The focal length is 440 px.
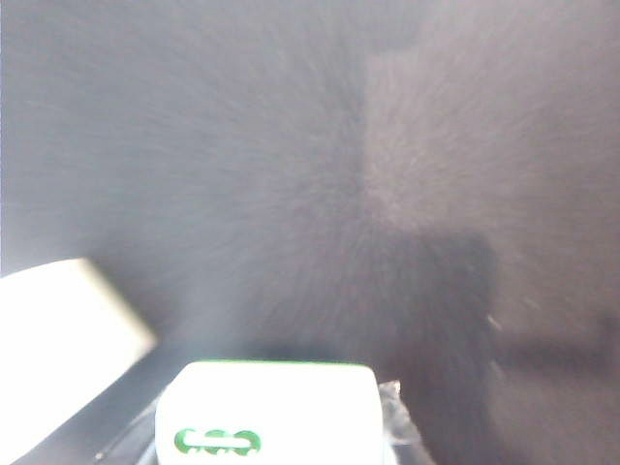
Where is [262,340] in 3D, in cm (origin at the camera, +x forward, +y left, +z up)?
(12.4, 1.6, -3.0)

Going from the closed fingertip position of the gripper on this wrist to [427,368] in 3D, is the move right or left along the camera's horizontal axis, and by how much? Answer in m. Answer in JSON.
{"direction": "right", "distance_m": 0.040}

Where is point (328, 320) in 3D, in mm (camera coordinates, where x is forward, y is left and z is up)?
(122, -3, -24)

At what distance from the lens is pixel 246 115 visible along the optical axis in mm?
114

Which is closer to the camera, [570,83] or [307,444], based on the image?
[307,444]

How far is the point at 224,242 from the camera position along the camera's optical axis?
0.395 ft

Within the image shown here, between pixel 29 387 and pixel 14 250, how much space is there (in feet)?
0.133

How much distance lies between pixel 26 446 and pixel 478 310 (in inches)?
4.77

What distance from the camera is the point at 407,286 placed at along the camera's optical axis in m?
0.119

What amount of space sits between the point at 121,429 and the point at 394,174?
0.356 feet

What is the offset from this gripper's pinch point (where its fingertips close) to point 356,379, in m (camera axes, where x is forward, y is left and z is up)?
(0.002, -0.018, 0.006)

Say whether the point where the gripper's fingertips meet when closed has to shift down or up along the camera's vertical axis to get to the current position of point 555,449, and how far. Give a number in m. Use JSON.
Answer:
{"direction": "down", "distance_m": 0.023}

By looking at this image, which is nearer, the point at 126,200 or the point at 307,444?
the point at 307,444

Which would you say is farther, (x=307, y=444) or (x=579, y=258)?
(x=579, y=258)

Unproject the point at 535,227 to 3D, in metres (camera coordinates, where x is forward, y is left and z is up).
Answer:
(0.114, -0.056, 0.002)

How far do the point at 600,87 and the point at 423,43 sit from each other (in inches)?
1.74

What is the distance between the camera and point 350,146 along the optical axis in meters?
0.114

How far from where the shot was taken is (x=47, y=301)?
0.104 meters

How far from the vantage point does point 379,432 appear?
8.2 cm

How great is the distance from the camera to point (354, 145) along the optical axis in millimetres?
114

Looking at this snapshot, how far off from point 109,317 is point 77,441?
4.8cm

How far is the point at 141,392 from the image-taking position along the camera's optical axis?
0.129 metres

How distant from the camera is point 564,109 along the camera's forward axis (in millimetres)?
109

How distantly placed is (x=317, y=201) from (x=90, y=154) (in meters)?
0.062

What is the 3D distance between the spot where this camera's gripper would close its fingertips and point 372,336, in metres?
0.038
